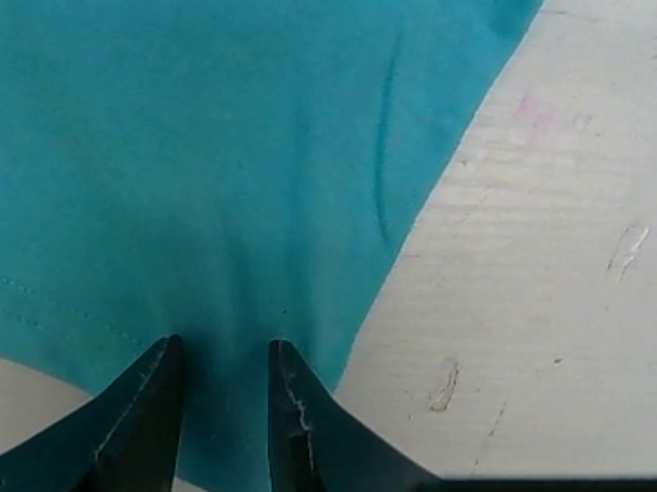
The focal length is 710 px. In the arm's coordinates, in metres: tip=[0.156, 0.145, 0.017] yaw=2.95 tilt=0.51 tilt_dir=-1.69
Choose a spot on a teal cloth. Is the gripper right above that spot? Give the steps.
Teal cloth: pixel (82, 96)
Spot straight below the gripper: (225, 349)
Error right in the image ≈ -0.027 m
Error up in the image ≈ 0.053 m
Image right, in the arm's axes = (cos(yaw), sin(yaw)) = (cos(2.95), sin(2.95)) = (-0.982, 0.190)
Image up, in the arm's axes = (-sin(yaw), cos(yaw)) = (-0.190, -0.982)
Move = error right × image right + error up × image up = -0.027 × (-0.982, 0.190) + 0.053 × (-0.190, -0.982) = (0.016, -0.057) m
Target = tip + move = (0.156, 0.145) + (0.016, -0.057) = (0.172, 0.088) m
Length of the move = √(0.016² + (-0.057)²) = 0.059 m
Lined up (within 0.02 m)? 0.059 ≥ 0.02, so no
